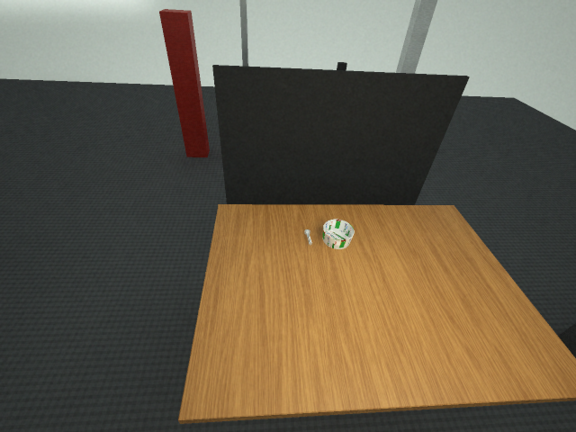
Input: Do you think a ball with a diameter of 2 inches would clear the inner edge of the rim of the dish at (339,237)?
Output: Yes
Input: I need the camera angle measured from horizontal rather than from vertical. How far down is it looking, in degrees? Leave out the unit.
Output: 40
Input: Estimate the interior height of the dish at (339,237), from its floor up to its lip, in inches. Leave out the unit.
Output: 2
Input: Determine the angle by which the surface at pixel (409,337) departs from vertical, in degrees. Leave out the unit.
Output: 90
